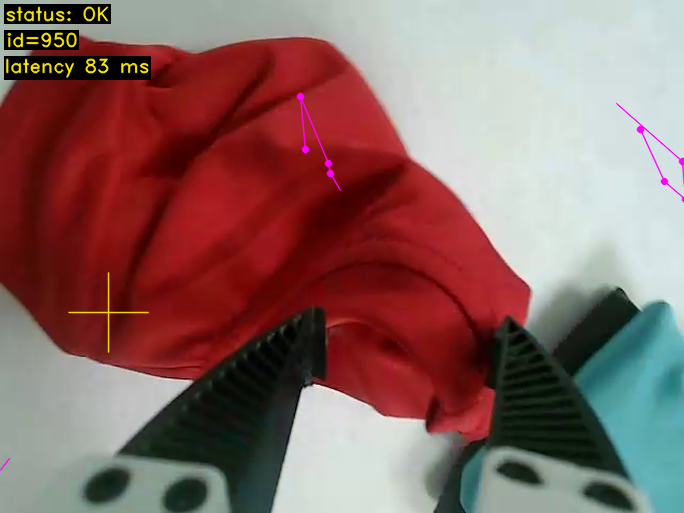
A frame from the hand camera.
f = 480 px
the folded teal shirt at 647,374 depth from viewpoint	9.1 inches
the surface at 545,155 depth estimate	9.9 inches
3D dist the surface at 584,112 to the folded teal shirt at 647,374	5.3 inches
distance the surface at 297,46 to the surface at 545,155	5.5 inches
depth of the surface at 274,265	7.9 inches
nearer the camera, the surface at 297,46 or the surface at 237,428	the surface at 237,428
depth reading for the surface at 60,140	7.5 inches
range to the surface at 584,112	9.9 inches
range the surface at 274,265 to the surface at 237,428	4.5 inches
